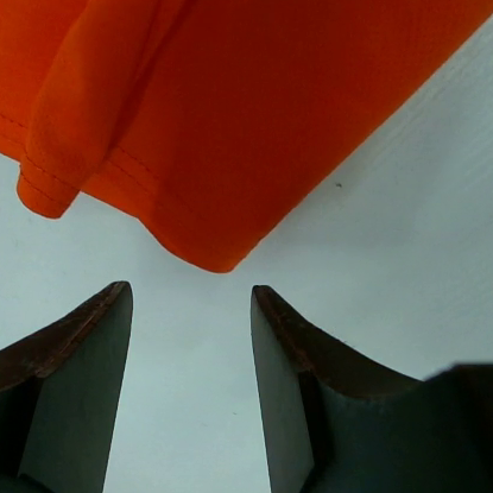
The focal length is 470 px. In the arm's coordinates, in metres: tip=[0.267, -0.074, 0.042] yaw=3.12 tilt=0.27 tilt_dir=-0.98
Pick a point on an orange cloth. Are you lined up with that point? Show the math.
Orange cloth: at (190, 86)
Where the gripper would land: (198, 261)
Gap right in the picture ≈ -0.002 m
Gap up in the picture ≈ 0.060 m
Picture right, in the arm's axes = (cos(yaw), sin(yaw)) = (cos(3.12), sin(3.12)) = (-1.000, 0.022)
Picture up, in the arm's axes = (-sin(yaw), cos(yaw)) = (-0.022, -1.000)
Move = gap right × picture right + gap up × picture up = -0.002 × (-1.000, 0.022) + 0.060 × (-0.022, -1.000) = (0.001, -0.060) m
Target = tip + move = (0.267, -0.074) + (0.001, -0.060) = (0.268, -0.134) m
Length of the move = √(0.001² + (-0.060)²) = 0.060 m
Lined up (within 0.02 m)? 0.060 ≥ 0.02, so no
